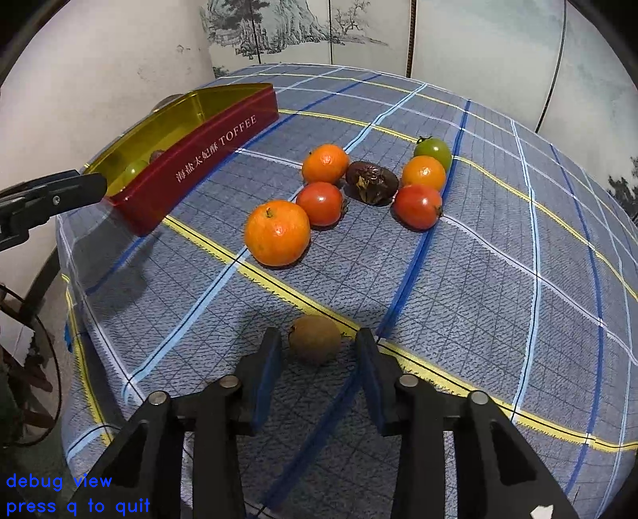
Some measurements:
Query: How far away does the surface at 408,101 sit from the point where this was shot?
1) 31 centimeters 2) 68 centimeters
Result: 1
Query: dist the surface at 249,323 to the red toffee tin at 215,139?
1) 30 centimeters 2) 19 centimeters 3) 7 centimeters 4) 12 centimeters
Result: 2
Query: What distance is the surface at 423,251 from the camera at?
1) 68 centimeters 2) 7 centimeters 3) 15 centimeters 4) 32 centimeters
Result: 3
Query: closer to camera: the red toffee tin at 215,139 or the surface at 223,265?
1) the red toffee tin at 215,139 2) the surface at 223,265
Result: 2
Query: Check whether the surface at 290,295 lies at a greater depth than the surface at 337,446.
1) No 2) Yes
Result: 2
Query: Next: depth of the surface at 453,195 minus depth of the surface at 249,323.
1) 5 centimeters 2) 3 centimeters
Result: 1
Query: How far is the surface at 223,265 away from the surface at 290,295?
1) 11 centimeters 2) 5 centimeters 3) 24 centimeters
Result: 2
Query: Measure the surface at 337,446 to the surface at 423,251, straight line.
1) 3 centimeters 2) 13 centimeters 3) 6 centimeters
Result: 2
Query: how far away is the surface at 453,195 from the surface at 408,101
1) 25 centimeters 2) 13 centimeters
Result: 1
